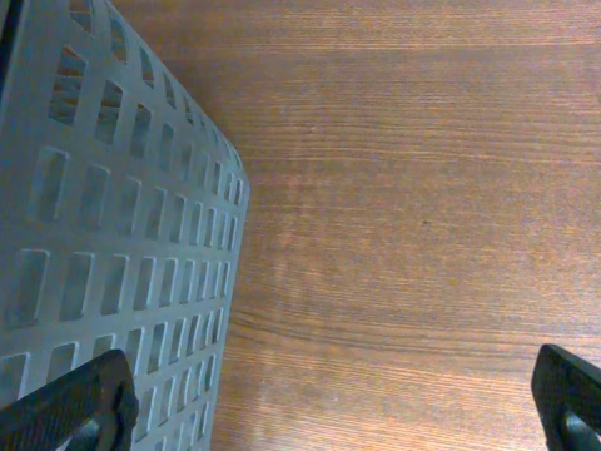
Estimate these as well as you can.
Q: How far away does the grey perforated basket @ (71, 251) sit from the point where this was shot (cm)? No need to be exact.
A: 17
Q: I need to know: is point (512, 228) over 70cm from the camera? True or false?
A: False
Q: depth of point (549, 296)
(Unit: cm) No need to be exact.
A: 31
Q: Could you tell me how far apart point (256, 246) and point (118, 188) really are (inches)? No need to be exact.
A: 8
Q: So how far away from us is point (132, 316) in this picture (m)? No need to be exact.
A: 0.21
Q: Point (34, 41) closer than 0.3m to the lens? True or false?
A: True
